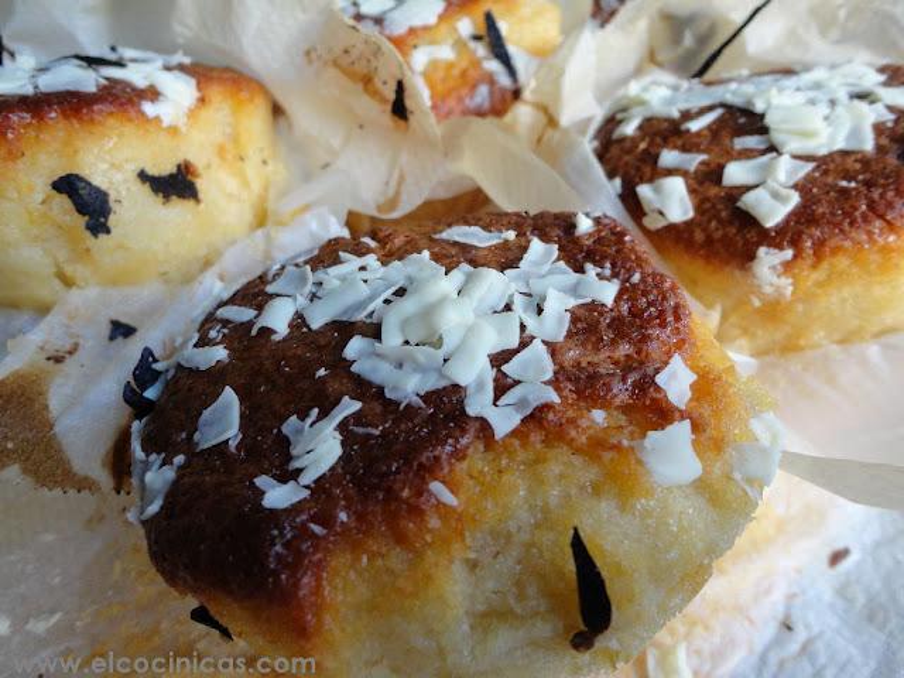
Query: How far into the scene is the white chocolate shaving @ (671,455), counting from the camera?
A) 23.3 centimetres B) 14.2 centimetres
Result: B)
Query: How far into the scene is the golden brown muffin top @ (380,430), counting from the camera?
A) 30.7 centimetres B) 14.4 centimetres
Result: B)
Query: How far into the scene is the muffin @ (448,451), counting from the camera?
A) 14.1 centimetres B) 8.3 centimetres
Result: A)
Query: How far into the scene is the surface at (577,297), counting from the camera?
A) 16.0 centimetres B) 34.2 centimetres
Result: A)
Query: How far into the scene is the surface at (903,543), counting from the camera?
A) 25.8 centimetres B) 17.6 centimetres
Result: B)
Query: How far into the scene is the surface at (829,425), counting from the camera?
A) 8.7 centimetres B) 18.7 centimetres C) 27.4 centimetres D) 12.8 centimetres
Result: B)
